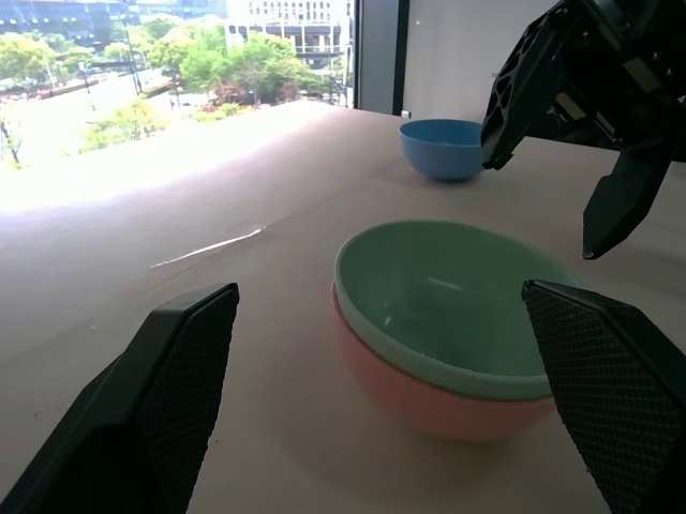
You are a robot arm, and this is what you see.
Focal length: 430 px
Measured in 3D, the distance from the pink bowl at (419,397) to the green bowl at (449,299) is 104 mm.
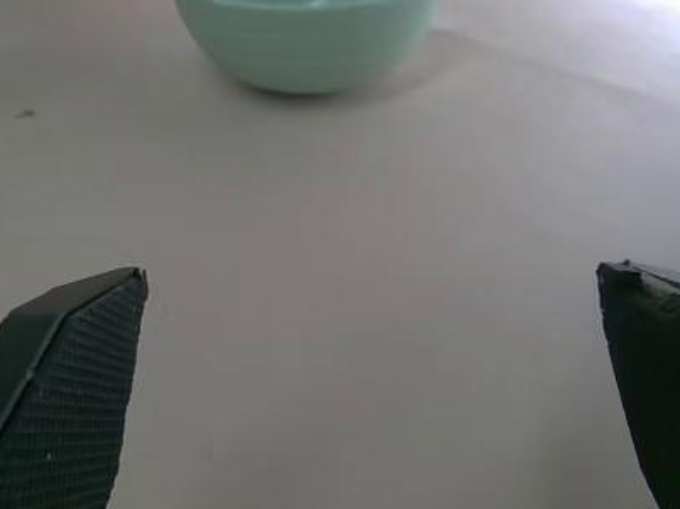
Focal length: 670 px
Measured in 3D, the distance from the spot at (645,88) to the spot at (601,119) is 42 mm.
